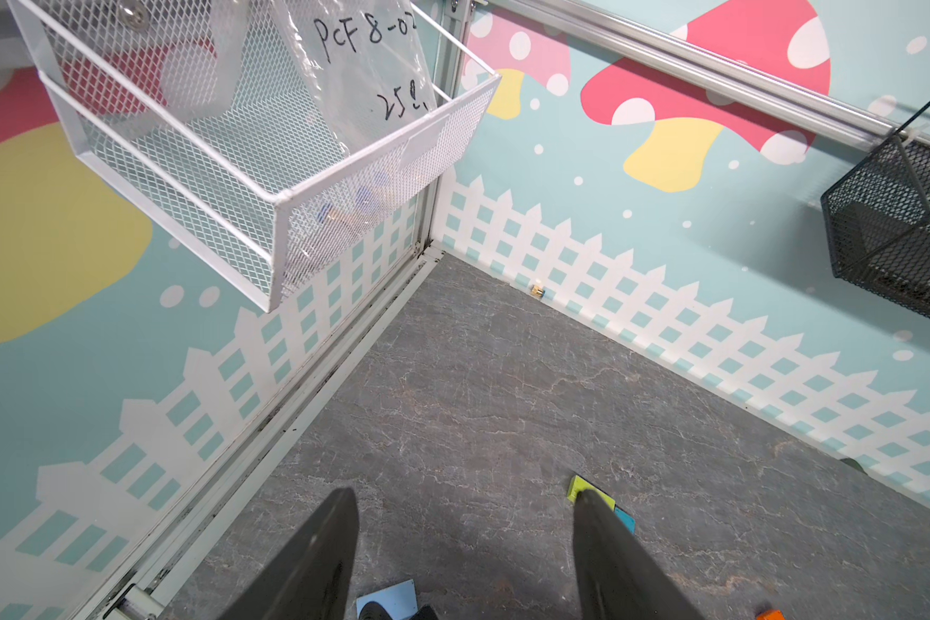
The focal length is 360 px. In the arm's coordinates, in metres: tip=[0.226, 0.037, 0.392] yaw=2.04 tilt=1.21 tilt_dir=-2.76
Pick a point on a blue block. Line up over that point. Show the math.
Blue block: pixel (399, 601)
Going straight down, the gripper lands at: (379, 615)
Gap right in the picture ≈ 0.018 m
Gap up in the picture ≈ 0.010 m
Picture right, in the arm's axes = (cos(yaw), sin(yaw)) = (cos(2.04), sin(2.04)) = (-0.452, 0.892)
Picture up, in the arm's axes = (-sin(yaw), cos(yaw)) = (-0.892, -0.452)
Move = gap right * picture right + gap up * picture up = 0.018 * (-0.452, 0.892) + 0.010 * (-0.892, -0.452) = (-0.017, 0.012) m
New position = tip + move = (0.226, 0.037) + (-0.017, 0.012) = (0.209, 0.049) m
Distance to move = sqrt((-0.017)^2 + 0.012^2) = 0.021 m
Already lined up (within 0.02 m)? 0.021 >= 0.02, so no
